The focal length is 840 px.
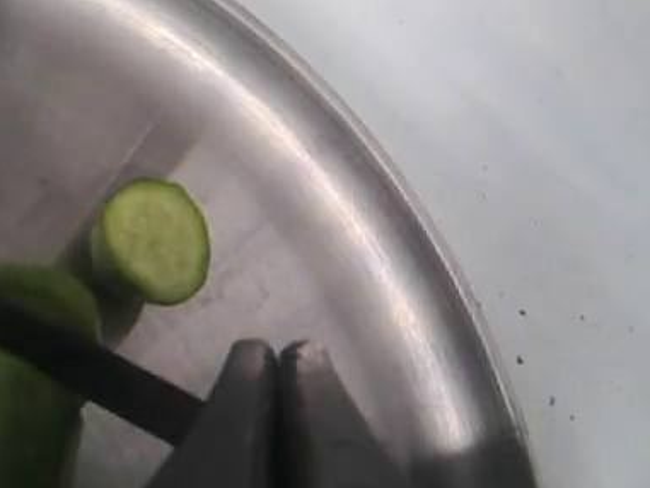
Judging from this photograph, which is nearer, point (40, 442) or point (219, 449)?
point (219, 449)

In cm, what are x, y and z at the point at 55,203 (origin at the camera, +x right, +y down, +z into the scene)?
(-5.2, -0.8, 15.8)

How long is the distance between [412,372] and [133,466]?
6.6 centimetres

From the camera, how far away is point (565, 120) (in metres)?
0.265

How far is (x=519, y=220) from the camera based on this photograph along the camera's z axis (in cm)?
23.6

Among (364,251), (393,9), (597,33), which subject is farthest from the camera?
(597,33)

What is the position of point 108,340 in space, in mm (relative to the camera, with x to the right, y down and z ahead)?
(-41, 18, 157)

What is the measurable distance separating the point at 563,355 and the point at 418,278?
0.173 ft

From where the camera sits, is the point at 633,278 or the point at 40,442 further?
the point at 633,278

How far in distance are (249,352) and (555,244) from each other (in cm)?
14.9

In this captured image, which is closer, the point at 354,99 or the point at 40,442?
the point at 40,442

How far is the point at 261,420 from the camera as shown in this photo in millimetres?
94

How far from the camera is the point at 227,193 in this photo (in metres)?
0.181

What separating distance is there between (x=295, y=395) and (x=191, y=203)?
0.238 feet

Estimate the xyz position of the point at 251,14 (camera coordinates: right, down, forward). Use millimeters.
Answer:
(-18, -58, 207)

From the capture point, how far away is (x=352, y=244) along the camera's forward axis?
7.56 inches

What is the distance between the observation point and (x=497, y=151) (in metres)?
0.241

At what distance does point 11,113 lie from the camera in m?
0.159

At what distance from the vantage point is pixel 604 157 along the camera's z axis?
0.883 ft

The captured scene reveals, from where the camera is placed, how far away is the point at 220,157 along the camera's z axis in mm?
182

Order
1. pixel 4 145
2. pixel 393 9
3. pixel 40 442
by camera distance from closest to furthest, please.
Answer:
pixel 40 442 < pixel 4 145 < pixel 393 9

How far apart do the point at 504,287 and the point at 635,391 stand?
0.048 meters

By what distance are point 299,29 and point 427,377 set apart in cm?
9.3
